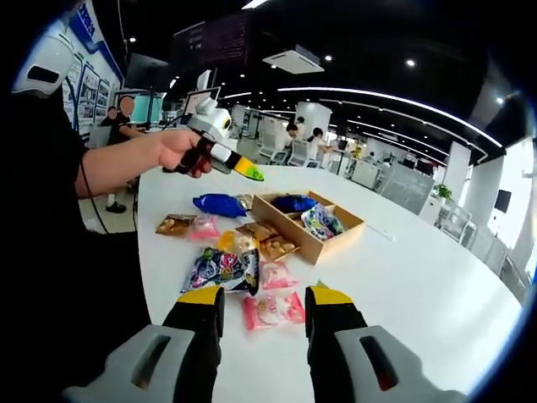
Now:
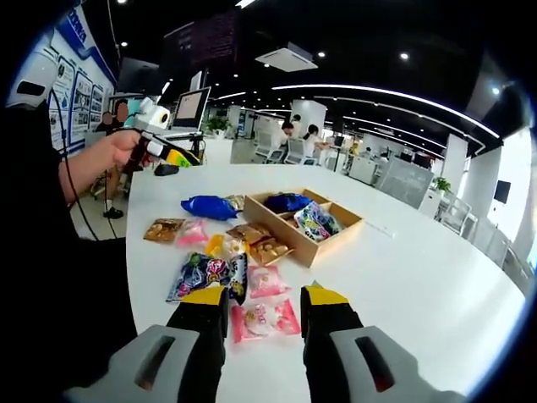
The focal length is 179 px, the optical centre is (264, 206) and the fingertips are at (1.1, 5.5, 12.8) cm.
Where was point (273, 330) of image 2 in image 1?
[283, 319]
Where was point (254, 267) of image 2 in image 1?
[264, 262]
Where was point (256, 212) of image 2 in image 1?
[265, 212]
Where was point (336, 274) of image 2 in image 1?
[340, 273]
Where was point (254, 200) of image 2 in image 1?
[262, 199]
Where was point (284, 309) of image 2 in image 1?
[293, 300]
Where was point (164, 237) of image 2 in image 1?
[176, 232]
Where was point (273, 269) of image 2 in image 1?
[281, 264]
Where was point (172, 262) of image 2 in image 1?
[185, 256]
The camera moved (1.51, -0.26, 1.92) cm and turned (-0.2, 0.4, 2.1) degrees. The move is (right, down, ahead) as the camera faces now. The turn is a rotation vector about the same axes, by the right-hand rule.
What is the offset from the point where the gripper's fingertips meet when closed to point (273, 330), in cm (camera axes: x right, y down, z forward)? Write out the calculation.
Same point in image 1: (283, 319)
Lens distortion: too large to triangulate
Depth by eye ≈ 14.4 cm
Right of the camera ≈ 0.9 cm
Down from the camera ≈ 12.2 cm
From the fingertips = (right, down, depth) - fingertips = (0.9, 12.2, 14.4) - (1.1, 5.5, 12.8) = (-0.2, 6.7, 1.6) cm
Would the fingertips close on that exact spot? no
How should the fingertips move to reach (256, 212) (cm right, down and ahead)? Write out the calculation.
Same point in image 1: (265, 212)
Lens distortion: small
With the camera's turn undone = (265, 212) rotated by (0.2, -0.4, -2.1) degrees = (264, 211)
Parallax in x = 264 - 256 = 8 px, too small to triangulate
Depth by eye ≈ 36.0 cm
Right of the camera = (x - centre x) × depth / focal length = (256 - 264) × 36.0 / 179 = -1.6 cm
Down from the camera = (y - centre y) × depth / focal length = (212 - 206) × 36.0 / 179 = 1.2 cm
From the fingertips = (right, down, depth) - fingertips = (-1.6, 1.2, 36.0) - (1.1, 5.5, 12.8) = (-2.7, -4.3, 23.2) cm
Would the fingertips close on that exact spot? no
